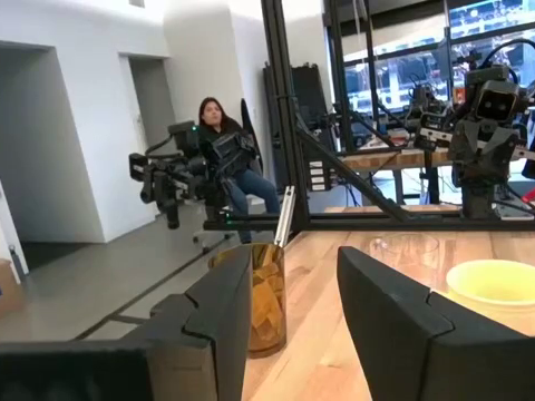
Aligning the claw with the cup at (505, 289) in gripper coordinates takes 22 centimetres to the right and 15 centimetres down.
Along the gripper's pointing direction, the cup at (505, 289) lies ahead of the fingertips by 21 centimetres.
